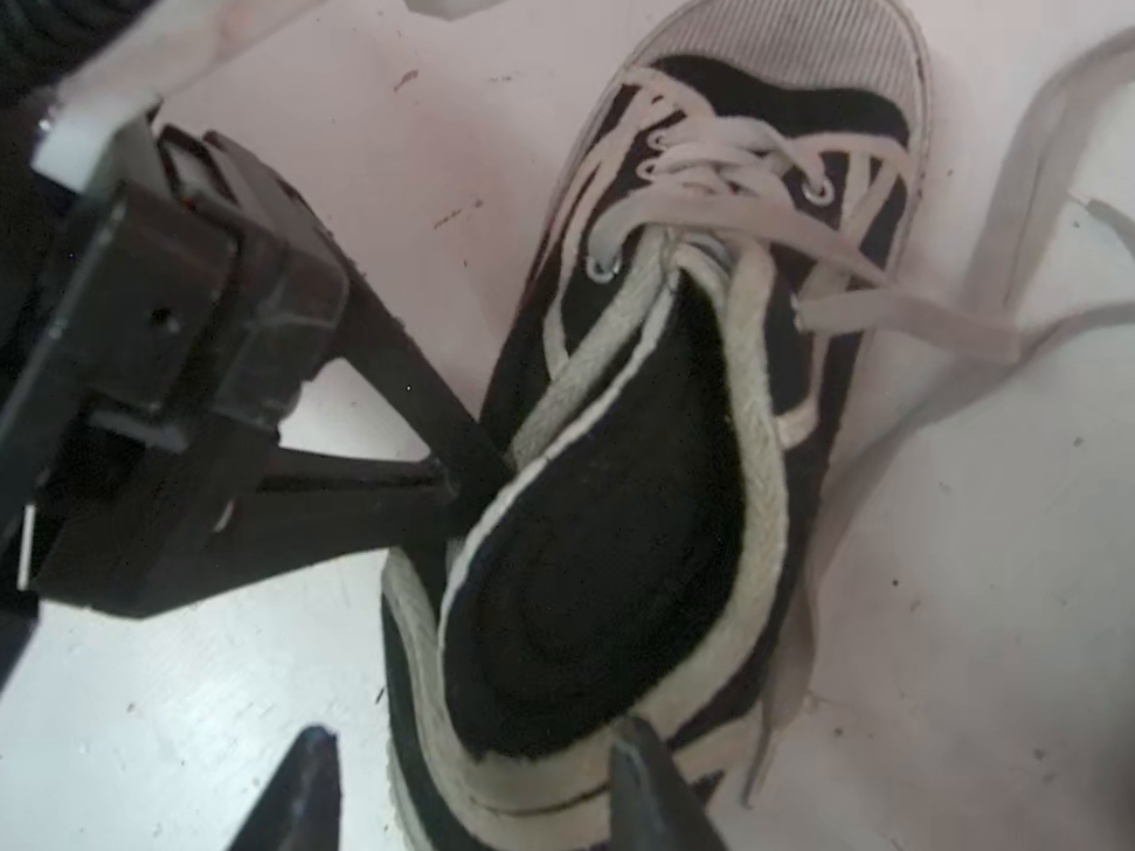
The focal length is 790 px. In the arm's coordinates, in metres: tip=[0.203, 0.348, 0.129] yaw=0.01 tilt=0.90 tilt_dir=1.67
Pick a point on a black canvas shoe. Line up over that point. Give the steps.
Black canvas shoe: at (731, 163)
Where the gripper would land: (519, 746)
Error right in the image ≈ 0.052 m
Error up in the image ≈ 0.119 m
Image right, in the arm's axes = (cos(yaw), sin(yaw)) = (cos(0.01), sin(0.01)) = (1.000, 0.010)
Image up, in the arm's axes = (-sin(yaw), cos(yaw)) = (-0.010, 1.000)
Move = error right × image right + error up × image up = 0.052 × (1.000, 0.010) + 0.119 × (-0.010, 1.000) = (0.051, 0.120) m
New position = tip + move = (0.203, 0.348) + (0.051, 0.120) = (0.254, 0.468) m
Length of the move = √(0.051² + 0.120²) = 0.130 m
Already lined up (within 0.02 m)? 0.130 ≥ 0.02, so no
